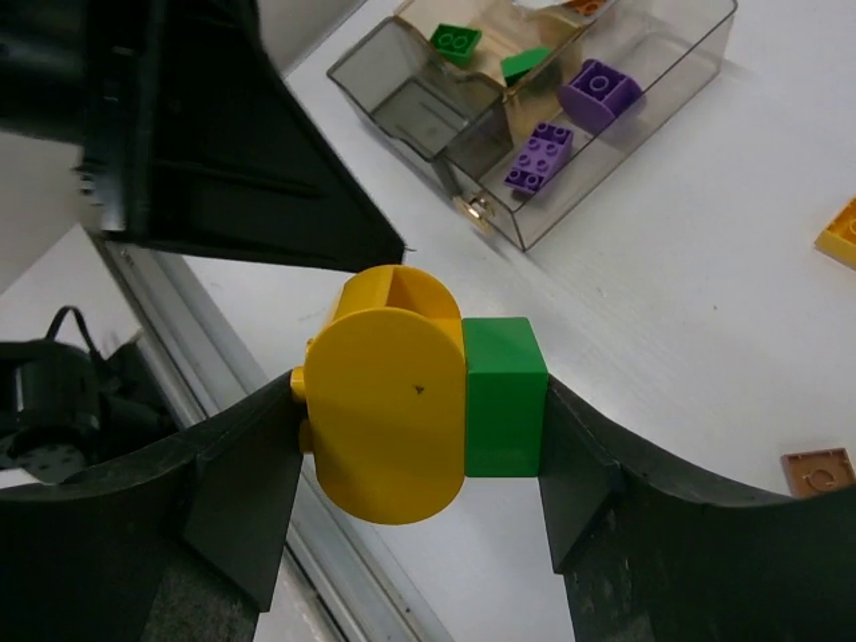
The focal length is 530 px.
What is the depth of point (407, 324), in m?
0.118
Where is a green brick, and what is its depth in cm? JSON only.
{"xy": [506, 368], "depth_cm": 12.3}
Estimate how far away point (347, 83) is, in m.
0.485
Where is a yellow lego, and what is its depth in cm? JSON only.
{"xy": [381, 377], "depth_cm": 12.2}
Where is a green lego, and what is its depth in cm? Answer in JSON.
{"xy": [456, 43], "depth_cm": 49.0}
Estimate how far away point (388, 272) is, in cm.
14.0
